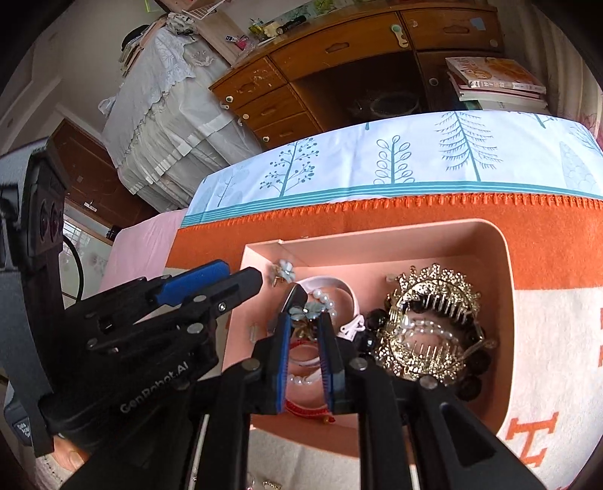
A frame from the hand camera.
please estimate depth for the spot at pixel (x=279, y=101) The depth is 32.1 inches.
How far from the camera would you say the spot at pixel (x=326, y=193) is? Roughly 8.8 inches.
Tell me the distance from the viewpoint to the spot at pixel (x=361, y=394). It's roughly 2.6 inches from the lens.
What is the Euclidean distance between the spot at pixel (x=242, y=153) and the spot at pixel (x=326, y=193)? About 42.9 inches.
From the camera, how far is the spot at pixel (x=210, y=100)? 34.7 inches.
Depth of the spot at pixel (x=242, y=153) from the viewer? Its depth is about 44.2 inches.
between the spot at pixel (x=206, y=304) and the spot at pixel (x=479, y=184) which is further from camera The spot at pixel (x=479, y=184) is farther.
